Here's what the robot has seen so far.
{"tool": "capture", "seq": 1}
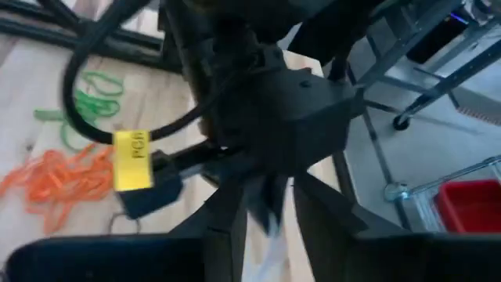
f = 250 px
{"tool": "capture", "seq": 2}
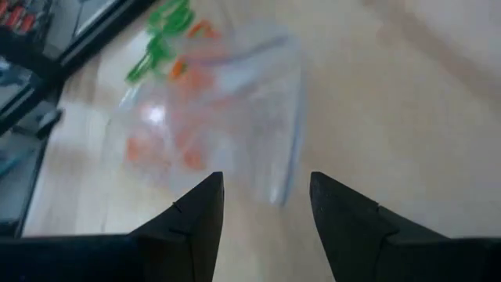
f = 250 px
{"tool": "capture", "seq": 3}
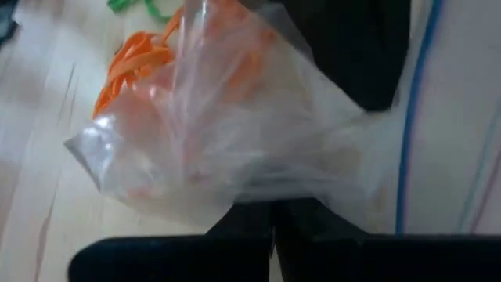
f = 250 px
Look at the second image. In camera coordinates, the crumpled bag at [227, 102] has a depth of 204 millimetres.
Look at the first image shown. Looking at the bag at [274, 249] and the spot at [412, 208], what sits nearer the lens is the bag at [274, 249].
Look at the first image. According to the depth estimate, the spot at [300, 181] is 98 millimetres from the camera.
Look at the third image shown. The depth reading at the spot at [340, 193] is 97 millimetres.
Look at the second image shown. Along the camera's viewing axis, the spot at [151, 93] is 270 millimetres out.
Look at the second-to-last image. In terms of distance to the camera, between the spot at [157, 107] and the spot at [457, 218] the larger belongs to the spot at [157, 107].
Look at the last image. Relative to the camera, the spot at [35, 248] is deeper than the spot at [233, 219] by 86 millimetres.
